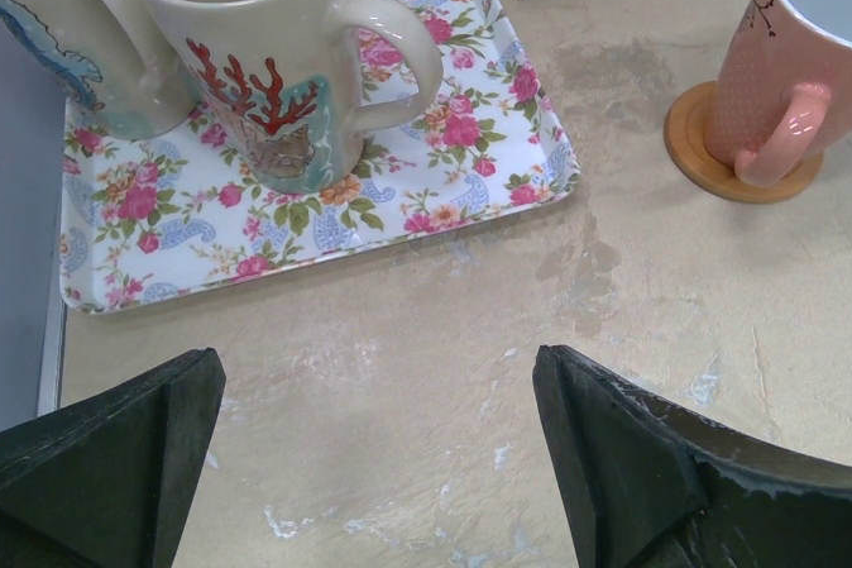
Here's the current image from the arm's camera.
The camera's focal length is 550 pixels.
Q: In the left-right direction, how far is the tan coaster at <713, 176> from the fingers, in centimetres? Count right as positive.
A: +19
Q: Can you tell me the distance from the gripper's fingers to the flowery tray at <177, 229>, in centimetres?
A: 22
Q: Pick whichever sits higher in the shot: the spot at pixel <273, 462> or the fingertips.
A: The fingertips.
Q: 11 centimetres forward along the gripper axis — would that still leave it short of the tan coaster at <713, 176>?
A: Yes.
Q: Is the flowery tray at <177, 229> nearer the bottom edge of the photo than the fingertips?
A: No.
